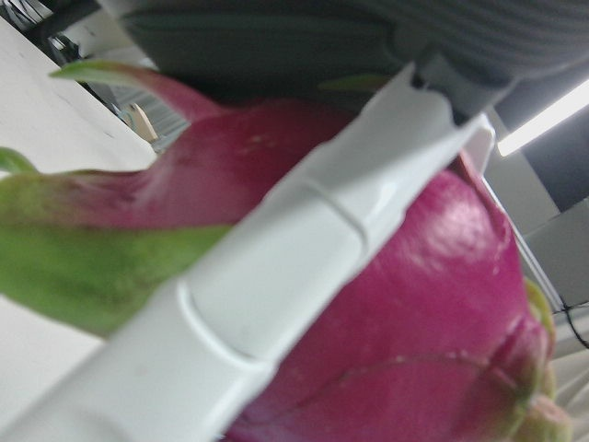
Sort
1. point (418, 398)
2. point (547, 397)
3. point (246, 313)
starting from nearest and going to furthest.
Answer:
point (246, 313), point (418, 398), point (547, 397)

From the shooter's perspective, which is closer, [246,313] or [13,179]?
[246,313]

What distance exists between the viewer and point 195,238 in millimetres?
82

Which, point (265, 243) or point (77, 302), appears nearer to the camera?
point (265, 243)

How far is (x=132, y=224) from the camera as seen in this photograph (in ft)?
0.281

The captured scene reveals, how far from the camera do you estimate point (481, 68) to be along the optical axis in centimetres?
7.1

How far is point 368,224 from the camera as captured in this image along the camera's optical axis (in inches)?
2.65

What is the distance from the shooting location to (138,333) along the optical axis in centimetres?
6.5

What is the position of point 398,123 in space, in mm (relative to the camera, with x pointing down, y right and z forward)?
(-16, 18, 73)

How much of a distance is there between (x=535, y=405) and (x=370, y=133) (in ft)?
0.258

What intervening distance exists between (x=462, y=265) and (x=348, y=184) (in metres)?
0.035

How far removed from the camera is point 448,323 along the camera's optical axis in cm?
8.4

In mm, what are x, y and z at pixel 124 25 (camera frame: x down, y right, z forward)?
(-43, -38, 94)

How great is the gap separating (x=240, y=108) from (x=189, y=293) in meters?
0.049

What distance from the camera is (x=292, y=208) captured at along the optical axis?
6.7 cm

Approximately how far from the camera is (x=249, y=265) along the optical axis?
0.210ft

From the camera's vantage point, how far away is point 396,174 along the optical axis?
0.230 feet

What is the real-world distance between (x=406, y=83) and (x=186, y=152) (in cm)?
4.6

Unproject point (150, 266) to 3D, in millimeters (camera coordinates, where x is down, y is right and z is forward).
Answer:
(9, -28, 82)

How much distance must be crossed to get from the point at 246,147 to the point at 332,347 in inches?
1.68

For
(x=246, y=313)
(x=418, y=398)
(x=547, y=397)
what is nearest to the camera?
(x=246, y=313)

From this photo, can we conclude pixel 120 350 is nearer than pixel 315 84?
Yes

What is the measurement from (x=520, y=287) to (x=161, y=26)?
9.7cm
